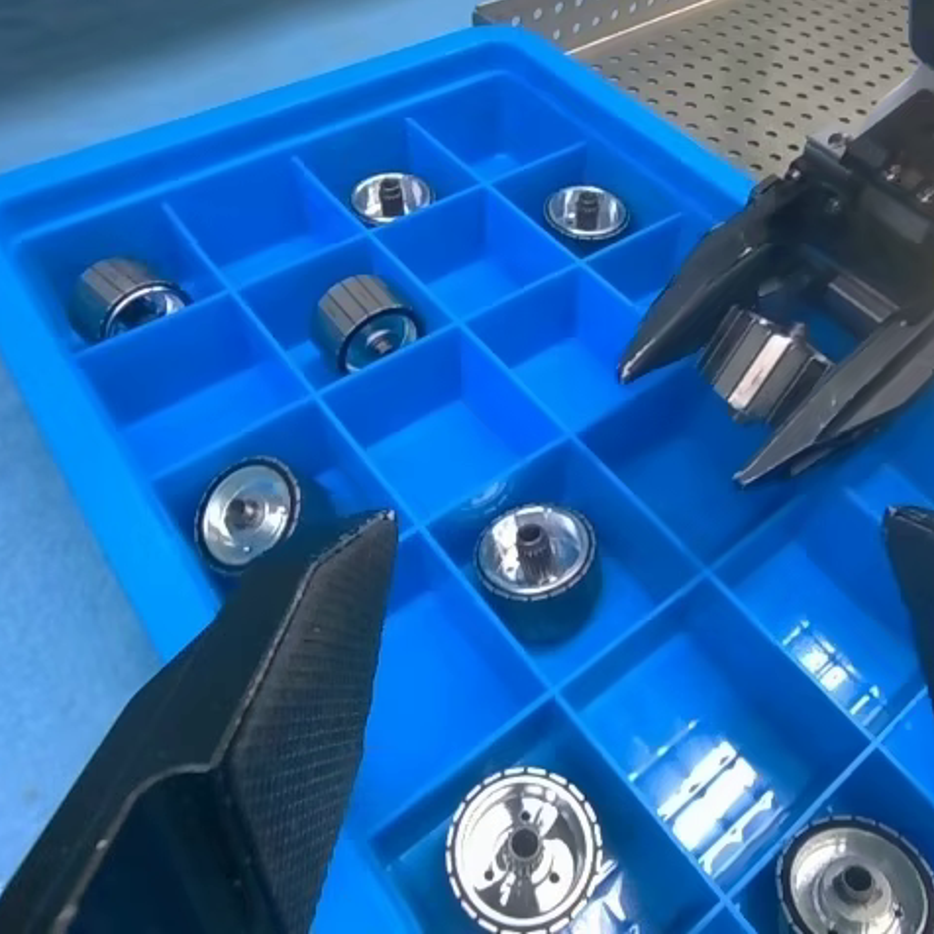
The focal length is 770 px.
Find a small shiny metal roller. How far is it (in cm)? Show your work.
Location: (120, 295)
Endpoints: (69, 313), (160, 277)
Size in the image = sqrt((160 - 69)^2 + (313 - 277)^2) = 98 px
True size ≈ 3.2 cm
Depth = focal length * true size / size in the image = 770 * 3.2 / 98 = 25.1 cm
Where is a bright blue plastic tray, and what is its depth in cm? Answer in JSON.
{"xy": [744, 650], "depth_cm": 20.3}
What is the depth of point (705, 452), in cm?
25.5
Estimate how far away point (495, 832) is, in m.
0.171
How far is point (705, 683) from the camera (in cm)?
21.3
